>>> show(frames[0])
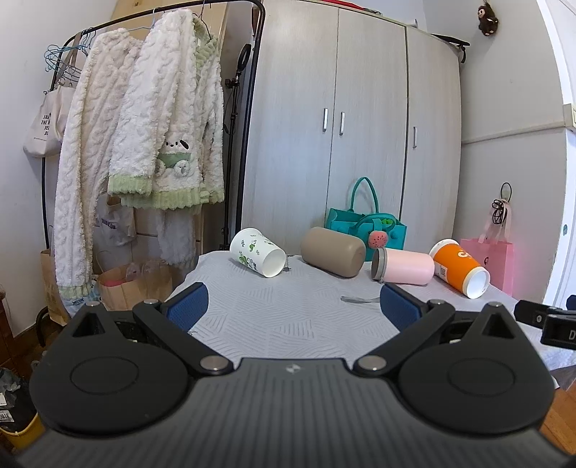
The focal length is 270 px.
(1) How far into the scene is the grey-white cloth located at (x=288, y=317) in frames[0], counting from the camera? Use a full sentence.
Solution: The distance between the lens and the grey-white cloth located at (x=288, y=317) in frames[0] is 31.2 cm.
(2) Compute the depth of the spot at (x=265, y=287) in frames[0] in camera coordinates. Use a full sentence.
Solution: Relative to the camera, the spot at (x=265, y=287) in frames[0] sits at a depth of 39.4 cm.
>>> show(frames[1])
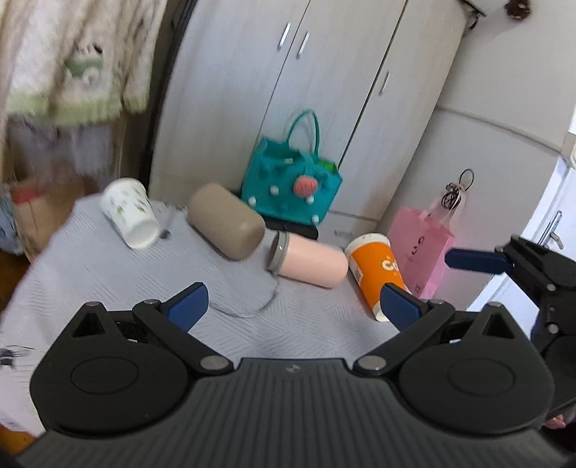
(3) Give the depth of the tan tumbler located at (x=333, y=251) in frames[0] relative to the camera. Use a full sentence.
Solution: The z-distance from the camera to the tan tumbler located at (x=333, y=251) in frames[0] is 46.5 cm.
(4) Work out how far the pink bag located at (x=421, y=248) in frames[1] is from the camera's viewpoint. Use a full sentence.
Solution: The camera is separated from the pink bag located at (x=421, y=248) in frames[1] by 90.9 cm.
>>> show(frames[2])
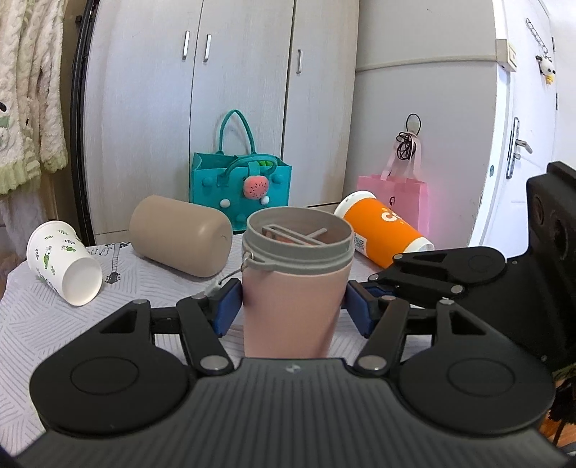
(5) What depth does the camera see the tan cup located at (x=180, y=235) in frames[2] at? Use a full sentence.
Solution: The camera is separated from the tan cup located at (x=180, y=235) in frames[2] by 24.9 cm.
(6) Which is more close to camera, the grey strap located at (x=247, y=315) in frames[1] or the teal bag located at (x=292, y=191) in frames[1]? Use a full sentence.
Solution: The nearer to the camera, of the grey strap located at (x=247, y=315) in frames[1] and the teal bag located at (x=292, y=191) in frames[1], is the grey strap.
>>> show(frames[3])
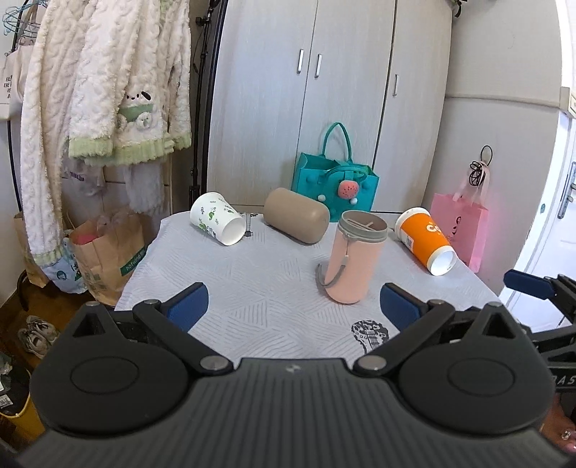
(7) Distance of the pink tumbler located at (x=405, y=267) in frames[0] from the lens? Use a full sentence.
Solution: Along the camera's viewing axis, the pink tumbler located at (x=405, y=267) in frames[0] is 44.0 cm out.
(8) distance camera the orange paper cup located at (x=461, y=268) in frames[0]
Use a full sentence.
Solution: Measured from the camera, the orange paper cup located at (x=461, y=268) in frames[0] is 41.4 cm away.
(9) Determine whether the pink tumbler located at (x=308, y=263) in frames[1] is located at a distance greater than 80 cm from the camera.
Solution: No.
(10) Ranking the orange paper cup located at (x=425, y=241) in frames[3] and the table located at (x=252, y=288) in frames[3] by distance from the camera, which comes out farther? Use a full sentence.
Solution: Depth comparison of the orange paper cup located at (x=425, y=241) in frames[3] and the table located at (x=252, y=288) in frames[3]: the farther is the orange paper cup.
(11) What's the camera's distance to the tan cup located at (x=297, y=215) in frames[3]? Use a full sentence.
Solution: From the look of it, the tan cup located at (x=297, y=215) in frames[3] is 45.5 cm from the camera.
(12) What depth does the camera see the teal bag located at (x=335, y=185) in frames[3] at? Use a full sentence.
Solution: The distance between the lens and the teal bag located at (x=335, y=185) in frames[3] is 90.7 cm.
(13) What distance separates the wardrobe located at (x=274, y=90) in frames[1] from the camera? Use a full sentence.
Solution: The depth of the wardrobe located at (x=274, y=90) in frames[1] is 83.9 cm.
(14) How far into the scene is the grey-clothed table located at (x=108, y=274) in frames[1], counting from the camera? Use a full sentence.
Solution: Looking through the camera, the grey-clothed table located at (x=108, y=274) in frames[1] is about 26.1 cm away.
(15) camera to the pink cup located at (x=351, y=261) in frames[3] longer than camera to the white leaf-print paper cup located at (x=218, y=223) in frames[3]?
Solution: No.
